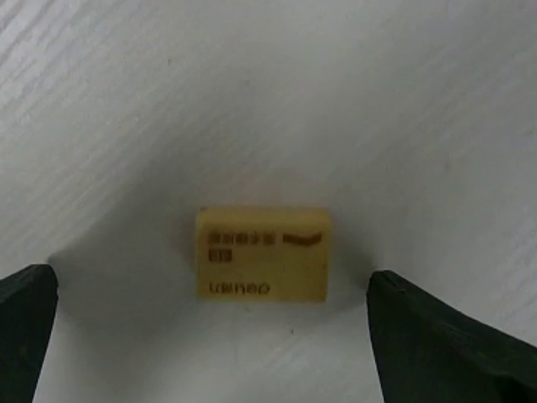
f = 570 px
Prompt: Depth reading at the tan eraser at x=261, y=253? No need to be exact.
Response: 5 inches

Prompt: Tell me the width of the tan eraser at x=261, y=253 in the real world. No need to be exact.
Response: 1 inch

